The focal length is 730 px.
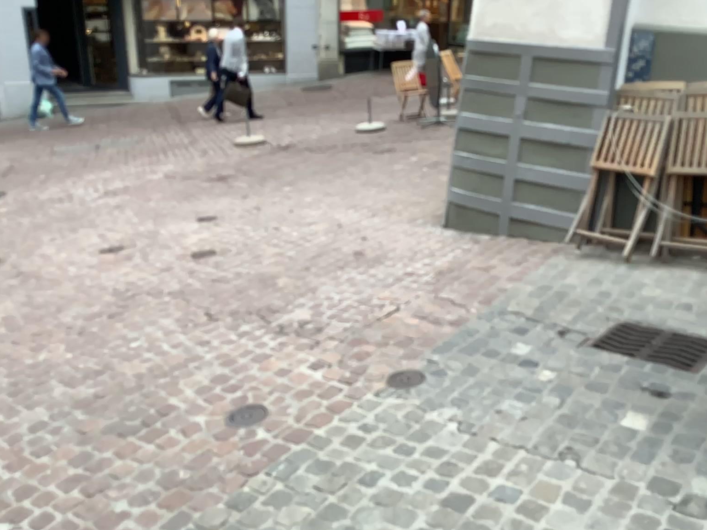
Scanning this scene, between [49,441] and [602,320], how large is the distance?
258 centimetres

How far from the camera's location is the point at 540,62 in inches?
185

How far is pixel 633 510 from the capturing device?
7.28ft

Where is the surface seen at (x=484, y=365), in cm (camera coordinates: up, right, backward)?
(-45, 59, -325)

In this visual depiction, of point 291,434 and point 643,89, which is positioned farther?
point 643,89

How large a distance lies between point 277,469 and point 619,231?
279 centimetres

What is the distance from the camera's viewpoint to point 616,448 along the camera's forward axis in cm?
254

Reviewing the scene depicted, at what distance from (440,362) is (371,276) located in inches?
52.1

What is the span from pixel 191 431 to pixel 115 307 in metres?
1.78

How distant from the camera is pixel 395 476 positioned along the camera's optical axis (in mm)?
2533

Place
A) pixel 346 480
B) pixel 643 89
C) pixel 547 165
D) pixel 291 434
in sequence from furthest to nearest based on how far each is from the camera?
pixel 547 165 > pixel 643 89 > pixel 291 434 > pixel 346 480

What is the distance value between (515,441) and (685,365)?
0.94 metres

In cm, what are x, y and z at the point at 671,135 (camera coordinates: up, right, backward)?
(76, 186, -420)

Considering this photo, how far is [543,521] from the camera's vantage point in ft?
7.28

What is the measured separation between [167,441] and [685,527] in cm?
189

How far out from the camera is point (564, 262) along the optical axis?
4432mm

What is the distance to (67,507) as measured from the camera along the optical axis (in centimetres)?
258

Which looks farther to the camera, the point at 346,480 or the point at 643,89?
the point at 643,89

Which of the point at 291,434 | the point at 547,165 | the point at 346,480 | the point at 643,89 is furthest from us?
the point at 547,165

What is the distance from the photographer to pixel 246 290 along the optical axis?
15.0 feet

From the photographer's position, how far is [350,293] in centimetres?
432

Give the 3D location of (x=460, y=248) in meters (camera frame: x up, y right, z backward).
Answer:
(0.11, 0.73, -4.91)

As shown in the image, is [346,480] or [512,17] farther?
[512,17]
